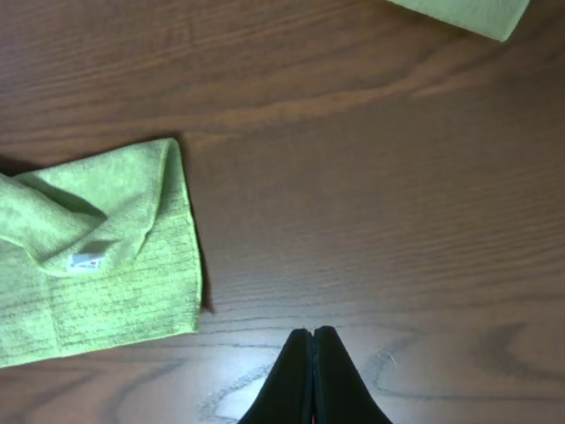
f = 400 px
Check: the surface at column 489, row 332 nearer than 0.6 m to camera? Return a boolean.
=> True
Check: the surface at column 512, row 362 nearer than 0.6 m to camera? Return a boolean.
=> True
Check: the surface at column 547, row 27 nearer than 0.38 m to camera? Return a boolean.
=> True
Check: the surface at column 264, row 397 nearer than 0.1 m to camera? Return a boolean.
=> True
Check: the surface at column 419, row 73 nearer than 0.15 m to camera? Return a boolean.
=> False
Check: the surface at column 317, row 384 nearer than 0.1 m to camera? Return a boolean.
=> True
